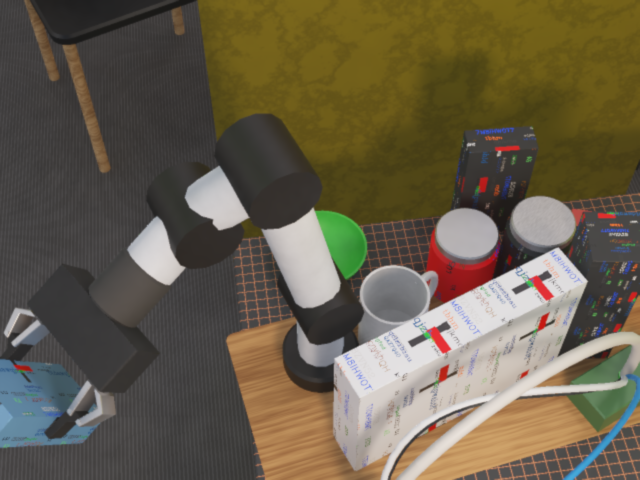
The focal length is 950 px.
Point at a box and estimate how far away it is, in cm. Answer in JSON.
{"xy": [453, 355], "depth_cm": 102.3}
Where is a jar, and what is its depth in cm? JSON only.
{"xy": [462, 252], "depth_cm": 118.8}
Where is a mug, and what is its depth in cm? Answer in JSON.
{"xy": [393, 299], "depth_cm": 124.6}
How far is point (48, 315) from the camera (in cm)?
96.6
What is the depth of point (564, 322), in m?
1.124
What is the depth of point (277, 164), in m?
0.842
